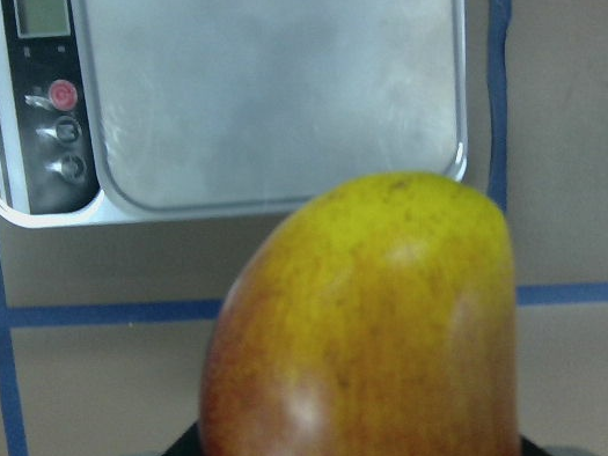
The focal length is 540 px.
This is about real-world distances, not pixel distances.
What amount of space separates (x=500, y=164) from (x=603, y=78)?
2.34 inches

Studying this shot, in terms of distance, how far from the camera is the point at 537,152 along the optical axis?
0.248m

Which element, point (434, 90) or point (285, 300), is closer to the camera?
point (285, 300)

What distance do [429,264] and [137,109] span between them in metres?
0.150

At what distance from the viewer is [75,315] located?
0.257 meters

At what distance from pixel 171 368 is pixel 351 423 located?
7.63 inches

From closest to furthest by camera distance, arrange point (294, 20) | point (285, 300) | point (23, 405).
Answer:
point (285, 300)
point (294, 20)
point (23, 405)

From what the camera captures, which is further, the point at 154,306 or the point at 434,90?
the point at 154,306

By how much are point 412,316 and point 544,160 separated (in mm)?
188

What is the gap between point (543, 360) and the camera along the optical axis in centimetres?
26.6

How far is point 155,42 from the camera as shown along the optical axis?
20.2cm

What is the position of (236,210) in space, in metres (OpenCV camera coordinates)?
(-0.027, -0.007, 0.214)

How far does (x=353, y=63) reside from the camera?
20.4 cm

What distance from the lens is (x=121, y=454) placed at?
271 millimetres

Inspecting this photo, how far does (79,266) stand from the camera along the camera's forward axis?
0.252 meters

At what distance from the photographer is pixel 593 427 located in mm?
273

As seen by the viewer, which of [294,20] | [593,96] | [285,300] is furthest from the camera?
[593,96]

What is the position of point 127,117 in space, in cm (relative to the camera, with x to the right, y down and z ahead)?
(-6.8, -4.3, 20.7)

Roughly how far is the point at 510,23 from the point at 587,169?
0.076m

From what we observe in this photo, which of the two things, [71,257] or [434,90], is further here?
[71,257]

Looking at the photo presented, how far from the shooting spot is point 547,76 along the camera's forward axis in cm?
24.2

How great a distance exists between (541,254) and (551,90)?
7.6 cm

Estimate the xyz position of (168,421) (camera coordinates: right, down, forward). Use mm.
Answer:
(-67, 96, 268)
